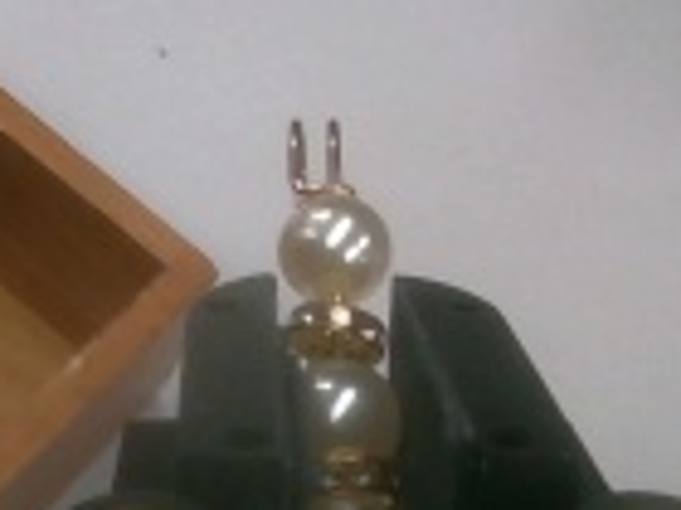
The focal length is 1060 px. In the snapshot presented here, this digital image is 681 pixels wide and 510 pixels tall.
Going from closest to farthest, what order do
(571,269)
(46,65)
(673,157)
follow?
(46,65), (571,269), (673,157)

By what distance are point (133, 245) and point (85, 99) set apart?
0.09m

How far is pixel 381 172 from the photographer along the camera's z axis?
0.905ft

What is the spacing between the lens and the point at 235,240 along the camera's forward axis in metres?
0.25

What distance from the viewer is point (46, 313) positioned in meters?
0.21

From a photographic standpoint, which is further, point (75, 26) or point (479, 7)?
point (479, 7)

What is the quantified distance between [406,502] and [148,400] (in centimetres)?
12.7

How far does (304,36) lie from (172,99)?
4.7 centimetres

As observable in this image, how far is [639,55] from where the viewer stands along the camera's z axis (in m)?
0.34

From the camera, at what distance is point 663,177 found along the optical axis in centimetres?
31.2

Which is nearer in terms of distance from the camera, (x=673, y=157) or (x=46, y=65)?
(x=46, y=65)

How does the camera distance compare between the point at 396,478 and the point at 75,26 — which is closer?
the point at 396,478

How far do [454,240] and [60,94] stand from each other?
0.343 ft

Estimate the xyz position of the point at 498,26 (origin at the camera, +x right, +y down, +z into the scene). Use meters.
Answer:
(0.046, -0.067, 0.322)

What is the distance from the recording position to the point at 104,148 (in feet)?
0.82

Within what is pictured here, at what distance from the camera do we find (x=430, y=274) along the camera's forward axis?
26.4 cm

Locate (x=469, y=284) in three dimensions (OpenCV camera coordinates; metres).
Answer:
(0.031, 0.007, 0.266)

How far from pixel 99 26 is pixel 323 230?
0.622ft

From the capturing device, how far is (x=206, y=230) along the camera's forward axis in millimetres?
247

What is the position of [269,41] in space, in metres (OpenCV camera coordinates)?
(-0.020, -0.057, 0.286)

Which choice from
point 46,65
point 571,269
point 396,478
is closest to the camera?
point 396,478

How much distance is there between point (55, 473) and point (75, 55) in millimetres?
121

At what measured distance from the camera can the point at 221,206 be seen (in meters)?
0.25
